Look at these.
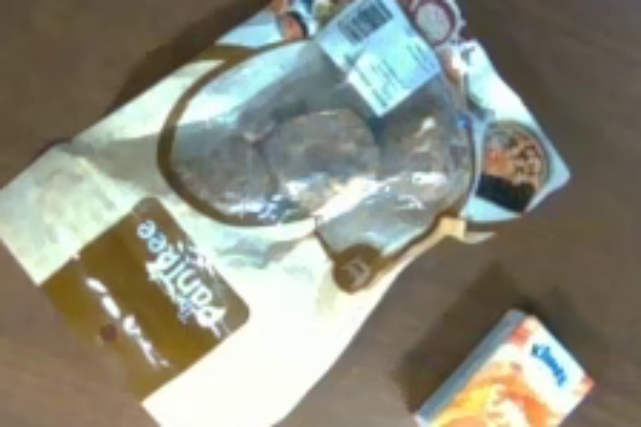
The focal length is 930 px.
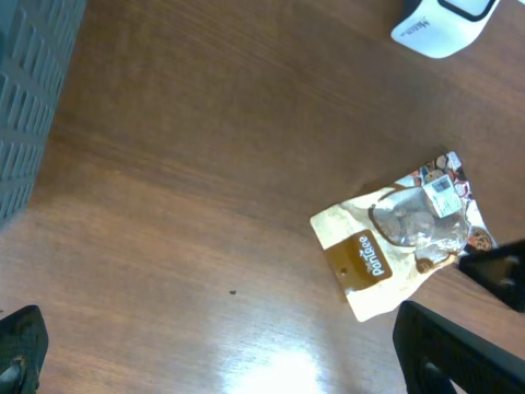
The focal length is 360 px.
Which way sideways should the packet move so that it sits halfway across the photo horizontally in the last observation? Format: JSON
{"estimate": "left"}
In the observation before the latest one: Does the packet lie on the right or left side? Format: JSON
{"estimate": "left"}
